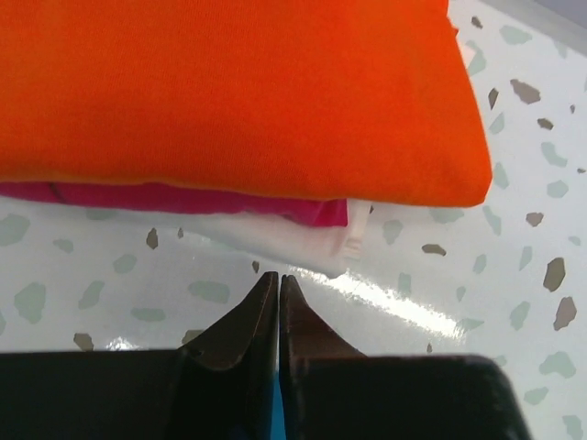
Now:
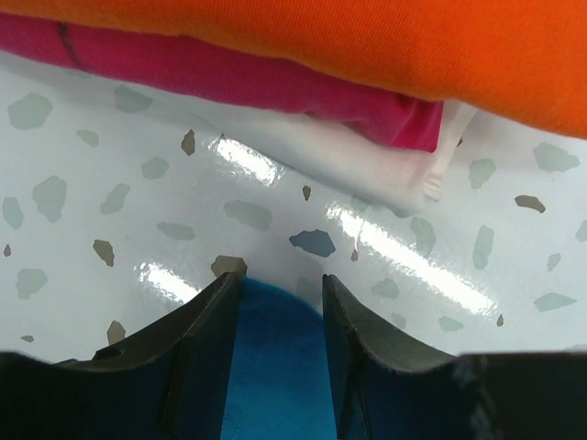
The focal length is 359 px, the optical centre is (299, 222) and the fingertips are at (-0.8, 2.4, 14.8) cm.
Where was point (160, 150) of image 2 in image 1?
[128, 248]
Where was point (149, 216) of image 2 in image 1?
[122, 305]
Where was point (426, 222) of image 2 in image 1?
[356, 276]
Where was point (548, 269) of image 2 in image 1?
[457, 299]
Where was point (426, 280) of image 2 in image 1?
[364, 324]
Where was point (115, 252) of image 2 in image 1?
[94, 342]
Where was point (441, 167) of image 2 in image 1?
[359, 231]
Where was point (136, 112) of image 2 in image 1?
[105, 219]
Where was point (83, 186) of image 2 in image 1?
[61, 288]
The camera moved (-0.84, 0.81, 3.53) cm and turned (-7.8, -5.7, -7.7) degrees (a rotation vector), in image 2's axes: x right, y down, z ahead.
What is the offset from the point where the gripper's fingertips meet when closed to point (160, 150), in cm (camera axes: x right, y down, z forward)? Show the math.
Same point in image 1: (128, 248)
Lens distortion: small
Without the rotation = (128, 248) rotated by (7.8, 5.7, 7.7) degrees = (171, 179)
Shift in y = 179 - 150 = 29 px
Pixels from centre = 179 - 222 = -43 px
Depth = (focal length * move down - pixels from centre * move ahead) / shift = (359 * 0.81 - (-43) * 3.53) / 29 = (290.79 - (-151.79)) / 29 = 442.58 / 29 = 15.3 cm
Right of the camera = (x - centre x) * depth / focal length = (160 - 299) * 15.3 / 359 = -5.9 cm
Down from the camera = (y - centre y) * depth / focal length = (150 - 222) * 15.3 / 359 = -3.1 cm
Offset = (right, down, depth) - fingertips = (-5.9, -3.1, 15.3) - (-0.8, 2.4, 14.8) = (-5.1, -5.5, 0.5) cm
Between the fingers? no
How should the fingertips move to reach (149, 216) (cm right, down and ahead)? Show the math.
Same point in image 1: (122, 305)
Lens distortion: small
Without the rotation = (122, 305) rotated by (7.8, 5.7, 7.7) degrees = (161, 232)
Shift in y = 232 - 216 = 16 px
Pixels from centre = 232 - 222 = 10 px
Depth = (focal length * move down - pixels from centre * move ahead) / shift = (359 * 0.81 - 10 * 3.53) / 16 = (290.79 - 35.3) / 16 = 255.49 / 16 = 16.0 cm
Right of the camera = (x - centre x) * depth / focal length = (149 - 299) * 16.0 / 359 = -6.7 cm
Down from the camera = (y - centre y) * depth / focal length = (216 - 222) * 16.0 / 359 = -0.3 cm
Offset = (right, down, depth) - fingertips = (-6.7, -0.3, 16.0) - (-0.8, 2.4, 14.8) = (-5.9, -2.7, 1.2) cm
Between the fingers? no
